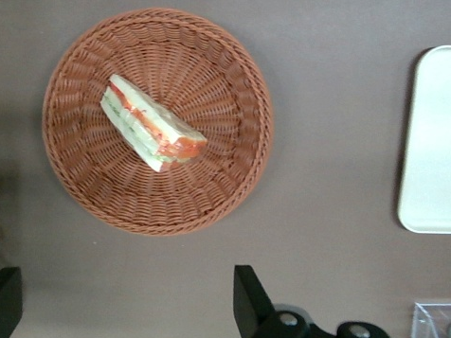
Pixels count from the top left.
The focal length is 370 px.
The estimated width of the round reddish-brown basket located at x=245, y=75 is 29.1 cm.
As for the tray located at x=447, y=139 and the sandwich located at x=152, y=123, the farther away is the tray.
